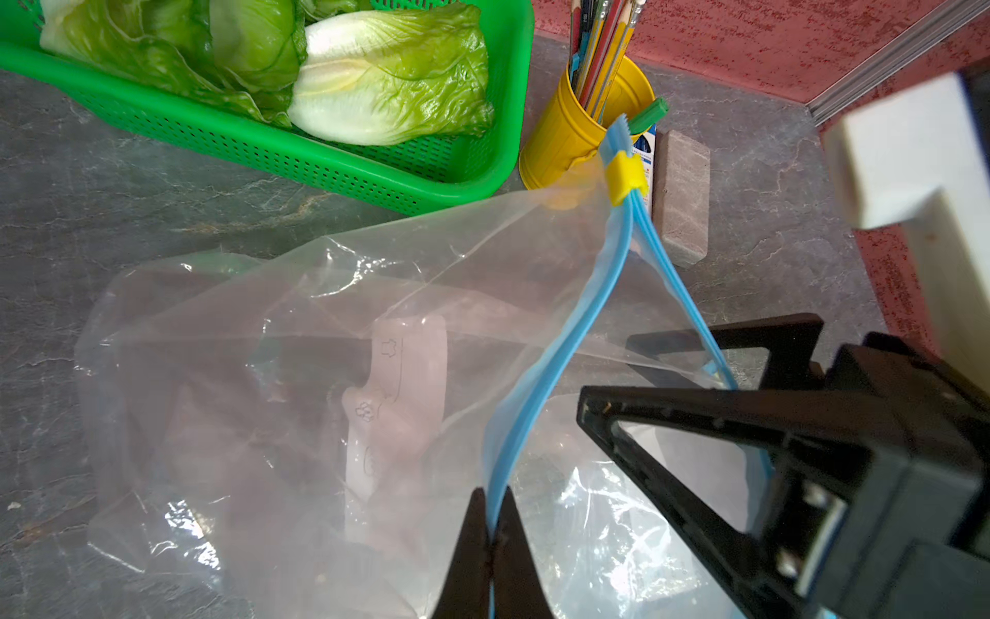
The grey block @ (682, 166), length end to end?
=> approx. 16.8 centimeters
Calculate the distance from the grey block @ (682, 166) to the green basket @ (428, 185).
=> approx. 35.0 centimeters
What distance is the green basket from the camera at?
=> approx. 24.8 centimeters
